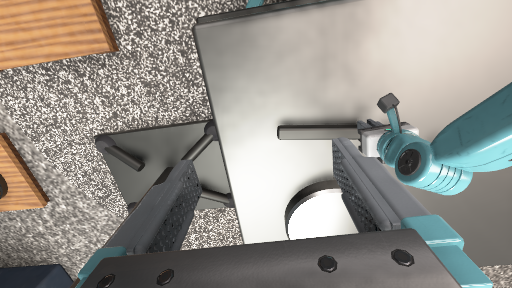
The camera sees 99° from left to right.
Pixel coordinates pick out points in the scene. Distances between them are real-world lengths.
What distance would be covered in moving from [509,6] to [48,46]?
5.877 ft

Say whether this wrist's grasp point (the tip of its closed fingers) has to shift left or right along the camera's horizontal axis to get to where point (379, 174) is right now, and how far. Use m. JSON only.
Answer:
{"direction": "right", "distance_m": 0.051}

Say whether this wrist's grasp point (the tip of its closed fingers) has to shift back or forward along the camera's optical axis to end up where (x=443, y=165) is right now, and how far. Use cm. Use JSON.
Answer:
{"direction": "forward", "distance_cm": 13.9}

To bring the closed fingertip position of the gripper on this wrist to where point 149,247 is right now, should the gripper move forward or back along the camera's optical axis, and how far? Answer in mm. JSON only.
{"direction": "back", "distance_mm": 58}

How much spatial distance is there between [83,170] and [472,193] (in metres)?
2.174

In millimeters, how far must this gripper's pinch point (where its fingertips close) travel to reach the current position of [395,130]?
337

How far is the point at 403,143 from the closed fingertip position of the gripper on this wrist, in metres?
0.306

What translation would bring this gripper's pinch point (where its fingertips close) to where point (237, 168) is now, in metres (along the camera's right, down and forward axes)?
(-0.059, 0.057, 0.492)

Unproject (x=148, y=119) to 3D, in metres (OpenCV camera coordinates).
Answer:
(-0.713, -0.162, 1.446)

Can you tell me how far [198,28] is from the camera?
49.6 cm

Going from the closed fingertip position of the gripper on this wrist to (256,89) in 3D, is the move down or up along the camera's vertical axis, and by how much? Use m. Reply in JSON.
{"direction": "up", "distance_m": 0.153}

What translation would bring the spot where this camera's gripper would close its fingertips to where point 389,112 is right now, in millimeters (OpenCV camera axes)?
(229, -71, 229)

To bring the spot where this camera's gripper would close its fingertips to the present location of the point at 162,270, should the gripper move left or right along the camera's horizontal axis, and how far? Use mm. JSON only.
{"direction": "left", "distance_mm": 31}

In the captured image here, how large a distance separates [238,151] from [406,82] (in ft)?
1.498

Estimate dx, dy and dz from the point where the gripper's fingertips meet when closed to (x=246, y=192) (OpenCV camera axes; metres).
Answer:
(-0.034, 0.135, 0.527)

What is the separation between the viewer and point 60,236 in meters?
1.937

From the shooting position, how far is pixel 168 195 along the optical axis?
11.5 centimetres

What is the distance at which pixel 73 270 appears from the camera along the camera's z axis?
212.6 centimetres

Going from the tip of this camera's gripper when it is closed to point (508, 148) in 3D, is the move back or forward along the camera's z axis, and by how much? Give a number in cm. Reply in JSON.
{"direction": "forward", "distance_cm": 7.5}

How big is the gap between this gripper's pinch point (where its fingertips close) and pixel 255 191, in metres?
0.540
